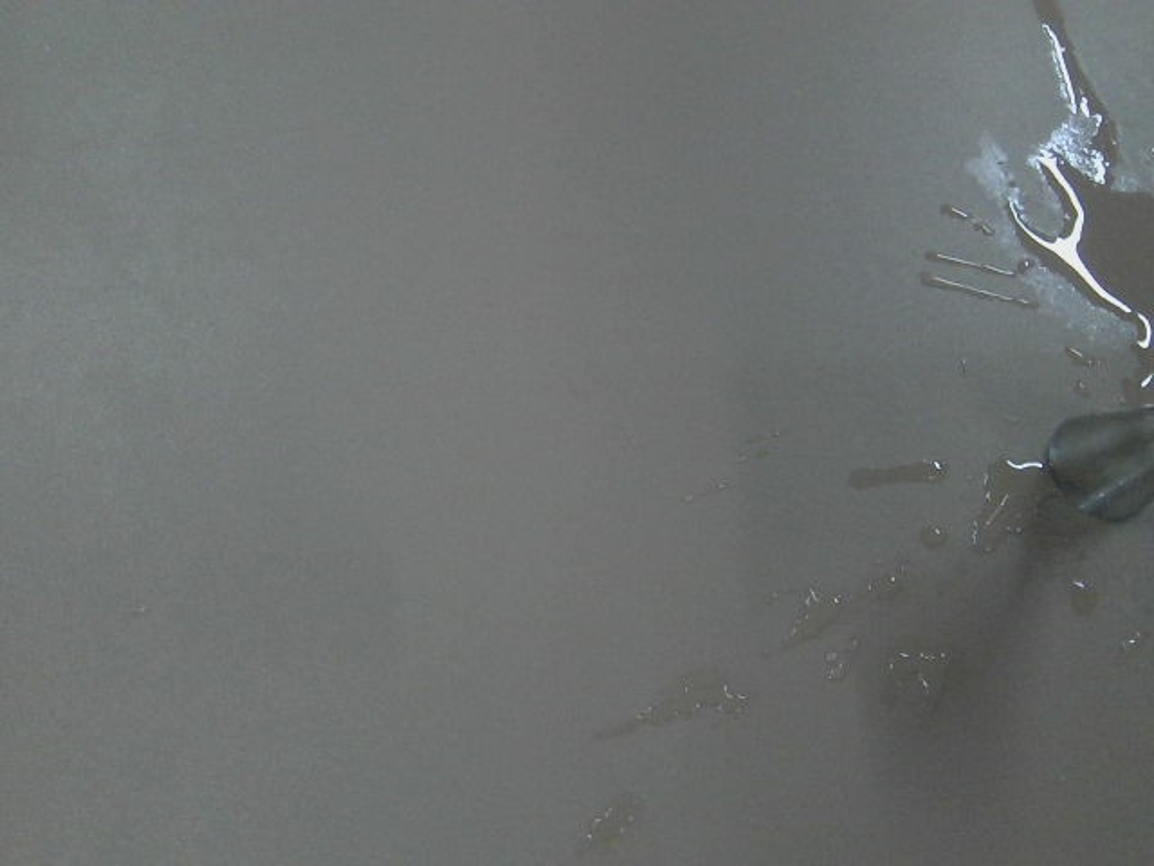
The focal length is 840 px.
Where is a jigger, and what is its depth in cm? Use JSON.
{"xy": [1100, 455], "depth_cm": 30.3}
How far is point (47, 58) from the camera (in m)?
0.37
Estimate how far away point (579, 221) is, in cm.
34.3
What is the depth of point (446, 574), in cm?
30.1
